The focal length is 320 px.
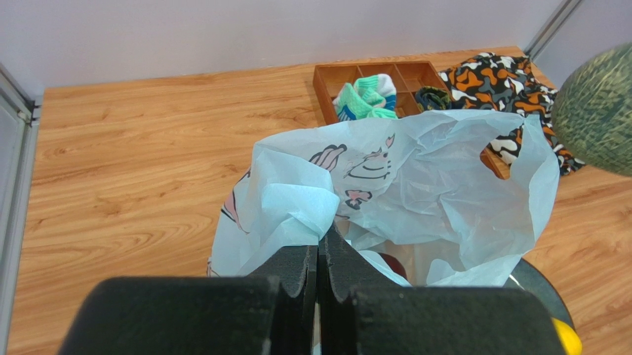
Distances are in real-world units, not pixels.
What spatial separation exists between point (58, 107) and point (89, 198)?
205 millimetres

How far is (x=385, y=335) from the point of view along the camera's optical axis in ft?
0.103

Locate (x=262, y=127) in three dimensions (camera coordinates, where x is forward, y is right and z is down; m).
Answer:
(0.588, -0.106, -0.097)

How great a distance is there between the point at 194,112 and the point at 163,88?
0.086 metres

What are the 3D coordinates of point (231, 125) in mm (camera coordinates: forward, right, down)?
(580, -161, -99)

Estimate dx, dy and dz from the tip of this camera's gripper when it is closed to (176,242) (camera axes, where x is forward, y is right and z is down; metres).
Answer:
(0.305, -0.205, 0.069)

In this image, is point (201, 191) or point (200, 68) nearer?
point (201, 191)

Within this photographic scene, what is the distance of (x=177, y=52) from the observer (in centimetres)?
58.6

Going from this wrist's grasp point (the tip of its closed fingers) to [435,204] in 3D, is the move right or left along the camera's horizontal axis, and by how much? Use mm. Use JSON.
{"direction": "right", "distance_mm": 79}

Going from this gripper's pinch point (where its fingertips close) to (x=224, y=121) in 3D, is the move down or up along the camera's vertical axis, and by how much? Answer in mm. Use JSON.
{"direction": "up", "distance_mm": 128}

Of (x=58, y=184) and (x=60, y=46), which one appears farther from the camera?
(x=60, y=46)

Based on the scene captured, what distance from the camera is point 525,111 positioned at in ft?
2.235

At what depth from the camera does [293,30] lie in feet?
2.053

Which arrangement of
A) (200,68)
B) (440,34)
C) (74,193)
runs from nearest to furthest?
(74,193)
(200,68)
(440,34)

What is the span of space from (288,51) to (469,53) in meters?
0.479

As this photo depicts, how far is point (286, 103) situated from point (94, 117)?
0.337m

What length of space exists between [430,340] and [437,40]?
2.812ft

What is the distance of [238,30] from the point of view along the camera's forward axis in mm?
588

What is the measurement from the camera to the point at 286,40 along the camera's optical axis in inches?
25.10

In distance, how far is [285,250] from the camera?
10.0 centimetres

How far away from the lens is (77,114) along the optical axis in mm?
545

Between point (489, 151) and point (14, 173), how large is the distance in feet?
2.758

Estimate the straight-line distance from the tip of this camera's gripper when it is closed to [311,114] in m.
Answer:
0.498

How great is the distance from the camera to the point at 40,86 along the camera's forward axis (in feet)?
1.838

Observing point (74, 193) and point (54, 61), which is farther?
point (54, 61)

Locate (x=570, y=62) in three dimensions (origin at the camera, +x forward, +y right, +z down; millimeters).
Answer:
(811, 640, -302)

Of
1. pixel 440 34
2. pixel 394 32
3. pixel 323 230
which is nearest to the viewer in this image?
pixel 323 230
